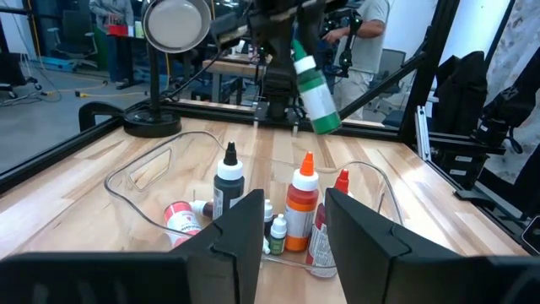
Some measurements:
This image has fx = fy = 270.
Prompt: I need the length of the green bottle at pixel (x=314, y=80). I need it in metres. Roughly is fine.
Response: ~0.12 m.

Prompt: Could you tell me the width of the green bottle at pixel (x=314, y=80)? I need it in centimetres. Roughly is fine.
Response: ~4 cm.

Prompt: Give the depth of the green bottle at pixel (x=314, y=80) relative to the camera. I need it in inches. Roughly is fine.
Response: ~13 in.

